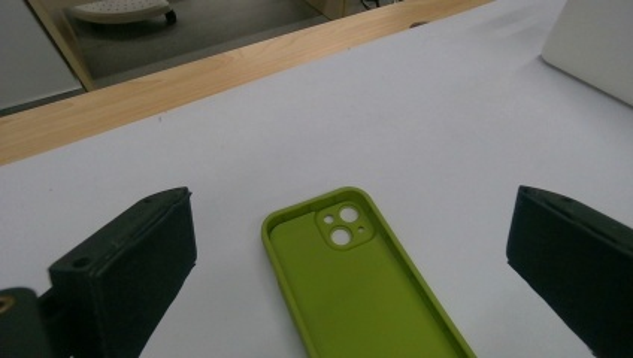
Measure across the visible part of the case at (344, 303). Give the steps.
Actual span ≈ 7.7 cm
Opposite edges: (300, 333), (411, 260)
Span in the image = sqrt((411 - 300)^2 + (333 - 260)^2) = 133 px
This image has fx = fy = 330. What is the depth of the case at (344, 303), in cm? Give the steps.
Distance = focal length * actual span / span in the image = 330 * 7.7 / 133 = 19.1 cm
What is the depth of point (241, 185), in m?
0.238
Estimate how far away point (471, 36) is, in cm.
38.4
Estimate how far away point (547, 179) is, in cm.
24.9
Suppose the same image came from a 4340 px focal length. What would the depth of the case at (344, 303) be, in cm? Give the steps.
Distance = focal length * actual span / span in the image = 4340 * 7.7 / 133 = 251.3 cm
